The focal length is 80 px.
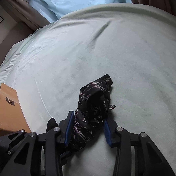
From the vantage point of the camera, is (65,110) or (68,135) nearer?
(68,135)

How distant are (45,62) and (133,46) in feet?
0.87

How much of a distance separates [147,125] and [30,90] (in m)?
0.32

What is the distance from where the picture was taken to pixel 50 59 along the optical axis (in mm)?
243

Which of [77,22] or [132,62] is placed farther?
[77,22]

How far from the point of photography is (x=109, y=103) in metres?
0.12

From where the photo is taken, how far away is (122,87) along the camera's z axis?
0.392 feet

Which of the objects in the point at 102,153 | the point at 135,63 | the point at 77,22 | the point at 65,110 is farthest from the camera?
the point at 77,22

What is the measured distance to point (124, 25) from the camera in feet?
0.58

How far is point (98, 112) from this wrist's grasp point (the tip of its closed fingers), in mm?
38

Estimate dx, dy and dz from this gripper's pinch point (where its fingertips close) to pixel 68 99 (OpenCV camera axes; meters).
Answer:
(-0.037, -0.020, 0.025)

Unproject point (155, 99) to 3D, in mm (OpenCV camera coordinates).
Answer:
(97, 15, 90)

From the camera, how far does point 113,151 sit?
0.284 ft

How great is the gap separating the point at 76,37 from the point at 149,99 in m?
0.27

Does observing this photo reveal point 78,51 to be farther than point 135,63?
Yes

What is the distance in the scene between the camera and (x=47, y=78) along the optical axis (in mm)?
208

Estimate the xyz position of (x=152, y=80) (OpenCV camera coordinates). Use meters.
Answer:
(0.102, -0.013, 0.101)

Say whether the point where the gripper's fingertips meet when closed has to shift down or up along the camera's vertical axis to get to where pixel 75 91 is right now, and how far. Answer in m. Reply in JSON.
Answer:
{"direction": "up", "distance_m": 0.036}

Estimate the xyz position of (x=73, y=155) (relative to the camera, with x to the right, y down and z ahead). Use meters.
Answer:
(-0.025, 0.111, 0.103)

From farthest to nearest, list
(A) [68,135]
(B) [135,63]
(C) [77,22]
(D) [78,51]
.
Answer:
(C) [77,22] → (D) [78,51] → (B) [135,63] → (A) [68,135]

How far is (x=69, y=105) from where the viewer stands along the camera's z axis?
0.15 meters

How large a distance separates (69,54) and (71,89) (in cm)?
11.1

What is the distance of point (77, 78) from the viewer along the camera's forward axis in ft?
0.53

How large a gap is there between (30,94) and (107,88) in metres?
0.24

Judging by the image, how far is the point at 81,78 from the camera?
0.16m

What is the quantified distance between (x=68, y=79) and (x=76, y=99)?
0.171 ft

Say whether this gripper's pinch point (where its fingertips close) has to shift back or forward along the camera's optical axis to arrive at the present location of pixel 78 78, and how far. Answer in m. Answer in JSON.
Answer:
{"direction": "forward", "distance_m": 0.034}
